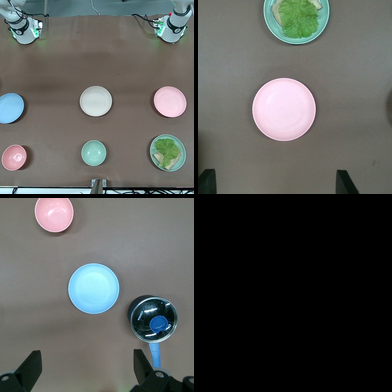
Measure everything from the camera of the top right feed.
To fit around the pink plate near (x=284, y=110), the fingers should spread 20 cm.
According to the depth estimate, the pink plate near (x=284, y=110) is 66 cm from the camera.
